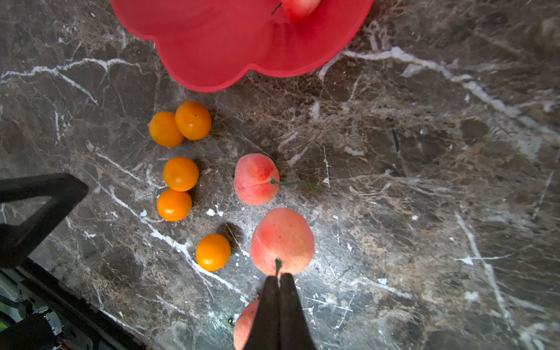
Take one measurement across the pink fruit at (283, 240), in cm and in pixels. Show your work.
True size ≈ 3.9 cm
Edges: (251, 243), (313, 239)
Size in pixels = √((313 - 251)² + (243 - 239)²) = 62 px
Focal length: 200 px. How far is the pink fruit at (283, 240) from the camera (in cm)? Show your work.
Distance from the camera = focal length · true size / size in pixels = 200 · 3.9 / 62 = 12.6 cm
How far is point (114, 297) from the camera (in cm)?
28.9
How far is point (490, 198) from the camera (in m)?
0.141
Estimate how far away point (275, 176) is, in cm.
16.5
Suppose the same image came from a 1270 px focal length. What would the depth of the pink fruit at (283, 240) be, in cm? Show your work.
Distance from the camera = focal length · true size / size in pixels = 1270 · 3.9 / 62 = 79.9 cm
